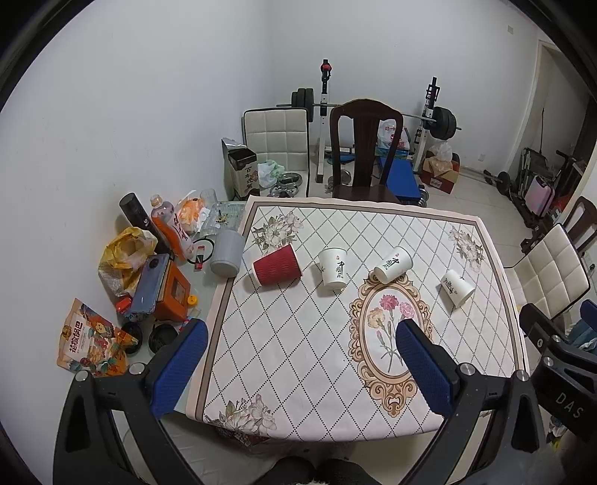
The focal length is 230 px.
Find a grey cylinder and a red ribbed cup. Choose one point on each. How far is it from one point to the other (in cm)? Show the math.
Grey cylinder: at (227, 253), depth ~ 55.9 cm
Red ribbed cup: at (277, 265), depth ~ 53.2 cm
Offset across the image ~ 13.5 cm
Depth offset = 55.9 - 53.2 = 2.7 cm
Straight-line distance = sqrt(offset across the image**2 + depth offset**2) = sqrt(13.5**2 + 2.7**2) = 13.8 cm
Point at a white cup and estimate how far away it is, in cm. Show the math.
Position in the image: (333, 269)
Edges: (332, 247), (332, 290)
Apparent span = 290 - 247 = 43 px
Actual span ~ 10.4 cm
Depth = focal length * actual span / apparent span = 230 * 10.4 / 43 = 55.6 cm
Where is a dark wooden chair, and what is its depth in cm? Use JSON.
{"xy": [364, 149], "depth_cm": 118.1}
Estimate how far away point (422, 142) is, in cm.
185.9
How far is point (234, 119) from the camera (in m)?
1.12
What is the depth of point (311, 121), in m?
1.84
